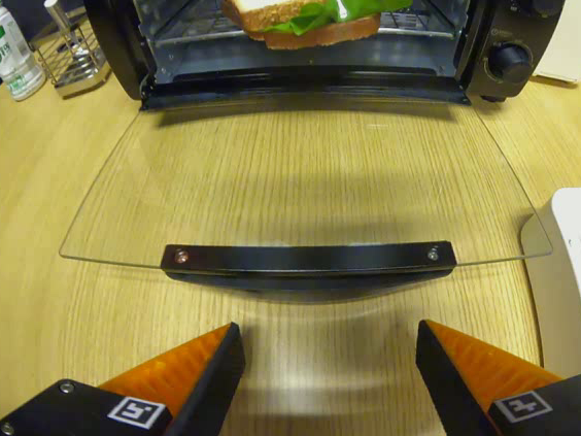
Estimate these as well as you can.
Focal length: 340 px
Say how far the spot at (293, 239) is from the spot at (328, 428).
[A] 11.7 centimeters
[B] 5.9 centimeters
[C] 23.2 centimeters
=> A
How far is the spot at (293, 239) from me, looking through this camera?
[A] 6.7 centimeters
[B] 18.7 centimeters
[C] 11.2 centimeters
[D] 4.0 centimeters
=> B
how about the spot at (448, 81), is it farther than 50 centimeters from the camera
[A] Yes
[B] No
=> B
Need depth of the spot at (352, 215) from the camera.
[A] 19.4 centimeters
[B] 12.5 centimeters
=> A
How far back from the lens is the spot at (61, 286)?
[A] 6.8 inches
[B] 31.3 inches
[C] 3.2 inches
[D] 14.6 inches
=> A
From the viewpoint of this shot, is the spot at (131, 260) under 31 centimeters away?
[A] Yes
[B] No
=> A
